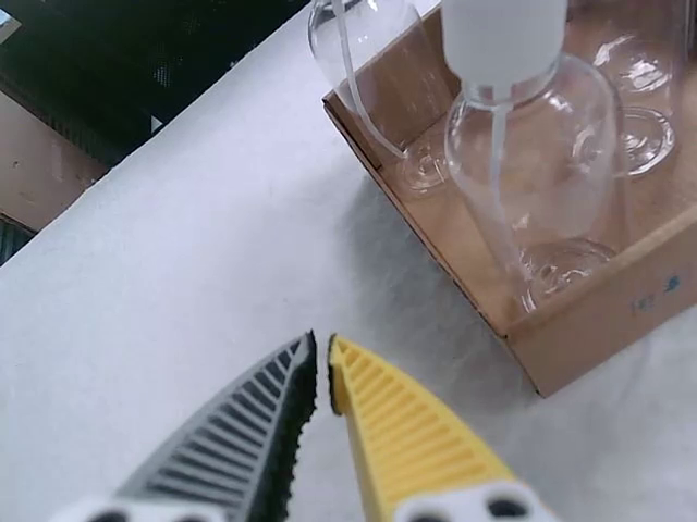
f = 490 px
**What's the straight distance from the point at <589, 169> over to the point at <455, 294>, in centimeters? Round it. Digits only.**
9

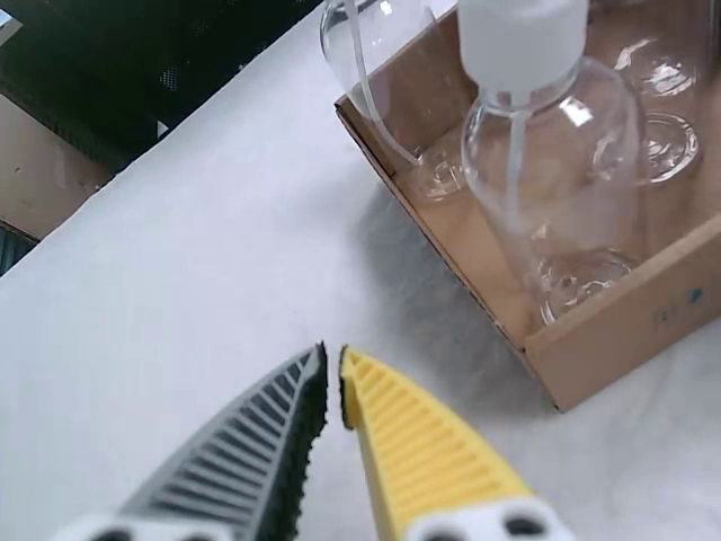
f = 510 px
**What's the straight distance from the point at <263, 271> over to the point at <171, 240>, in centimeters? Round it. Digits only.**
7

